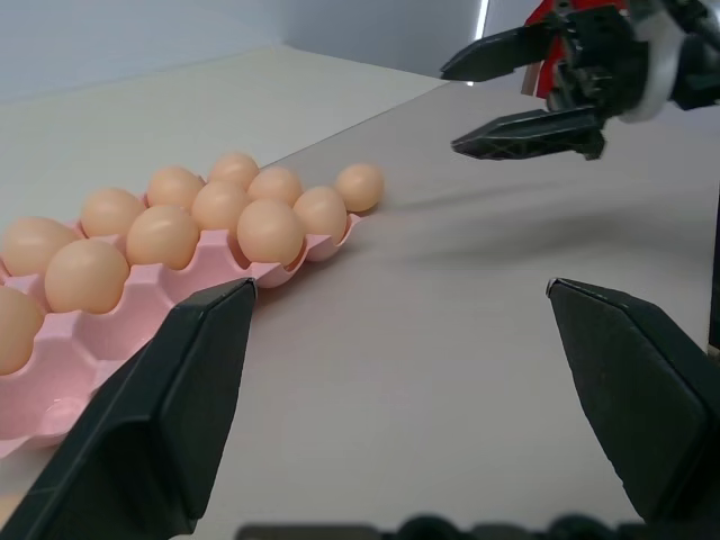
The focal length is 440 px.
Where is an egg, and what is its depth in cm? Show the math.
Pixel: (163, 236)
Endpoints: (128, 231), (197, 240)
Span in the image = √((197 - 128)² + (240 - 231)²) = 70 px
True span ≈ 3.8 cm
Depth = focal length · true span / span in the image = 440 · 3.8 / 70 = 23.9 cm
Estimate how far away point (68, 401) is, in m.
0.20
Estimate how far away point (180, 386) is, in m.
0.06
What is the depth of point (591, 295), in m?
0.09
